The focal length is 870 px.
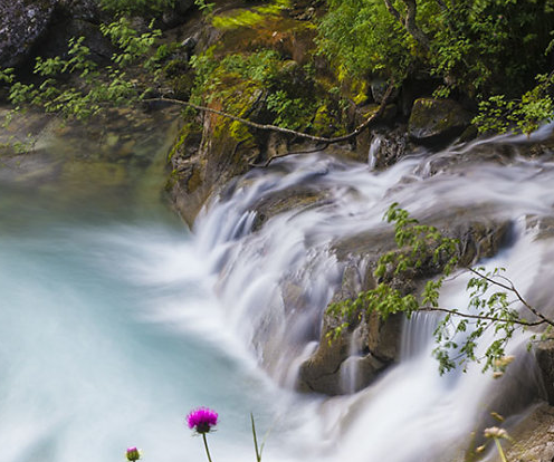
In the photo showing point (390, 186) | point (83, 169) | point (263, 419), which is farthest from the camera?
point (83, 169)

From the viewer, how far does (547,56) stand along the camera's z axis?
765cm

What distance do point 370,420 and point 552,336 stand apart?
1.44m

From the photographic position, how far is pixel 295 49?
32.0ft

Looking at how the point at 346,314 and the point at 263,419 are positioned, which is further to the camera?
the point at 263,419

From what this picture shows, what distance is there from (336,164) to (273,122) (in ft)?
3.51

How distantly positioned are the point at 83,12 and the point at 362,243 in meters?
7.94

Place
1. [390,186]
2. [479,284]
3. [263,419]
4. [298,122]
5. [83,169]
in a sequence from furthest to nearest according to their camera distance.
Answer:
[83,169], [298,122], [390,186], [263,419], [479,284]

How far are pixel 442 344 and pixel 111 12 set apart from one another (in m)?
9.20

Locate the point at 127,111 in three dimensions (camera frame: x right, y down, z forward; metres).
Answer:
(-2.05, -1.66, 12.05)

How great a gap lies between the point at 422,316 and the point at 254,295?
210cm

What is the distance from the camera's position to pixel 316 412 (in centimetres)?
619

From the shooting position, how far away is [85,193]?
417 inches

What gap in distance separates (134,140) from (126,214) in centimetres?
185

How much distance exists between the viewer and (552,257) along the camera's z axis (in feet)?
18.1

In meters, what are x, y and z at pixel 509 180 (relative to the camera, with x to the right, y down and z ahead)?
(1.88, -0.41, 6.88)

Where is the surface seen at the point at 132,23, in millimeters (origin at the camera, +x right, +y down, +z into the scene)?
(-2112, -3038, 12691)

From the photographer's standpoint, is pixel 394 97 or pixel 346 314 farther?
pixel 394 97

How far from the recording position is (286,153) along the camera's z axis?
8.99 meters

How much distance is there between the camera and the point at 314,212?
25.2 ft

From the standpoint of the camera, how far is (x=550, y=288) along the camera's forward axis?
5.23 meters

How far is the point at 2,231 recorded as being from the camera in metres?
9.87

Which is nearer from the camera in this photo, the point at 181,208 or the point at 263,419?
the point at 263,419
